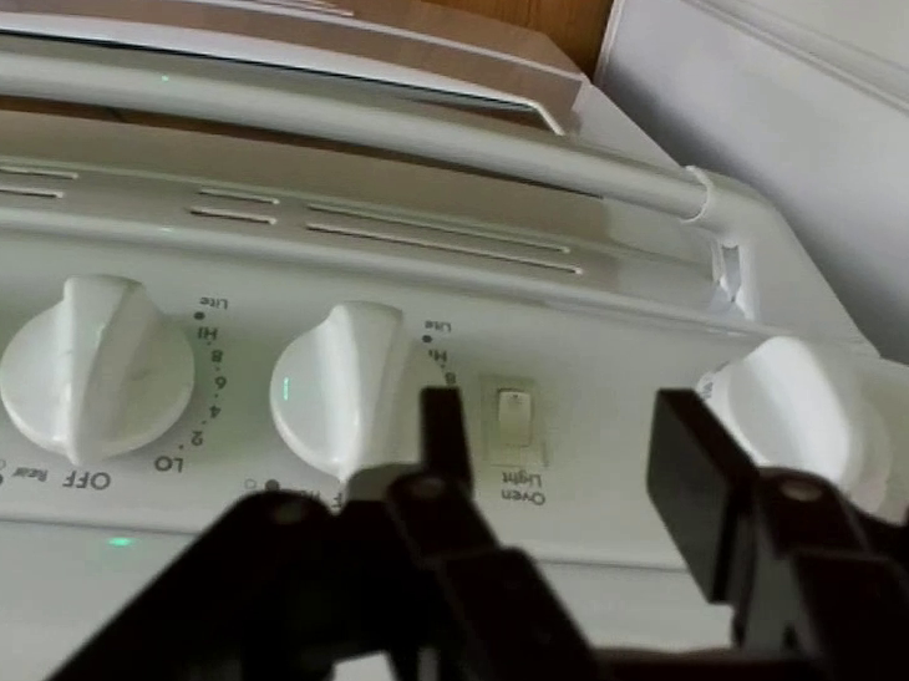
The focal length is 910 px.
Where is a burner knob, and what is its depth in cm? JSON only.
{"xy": [356, 367], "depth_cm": 23.9}
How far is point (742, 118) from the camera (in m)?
0.696
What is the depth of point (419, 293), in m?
0.302
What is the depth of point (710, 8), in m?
0.793
